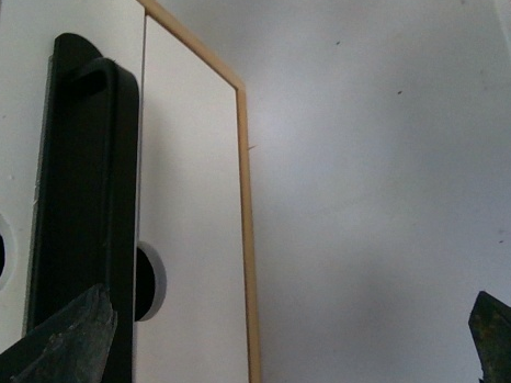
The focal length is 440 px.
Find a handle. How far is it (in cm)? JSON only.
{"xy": [86, 225], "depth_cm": 17.8}
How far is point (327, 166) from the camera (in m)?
0.324
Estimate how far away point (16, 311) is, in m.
0.173
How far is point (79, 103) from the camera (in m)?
0.201
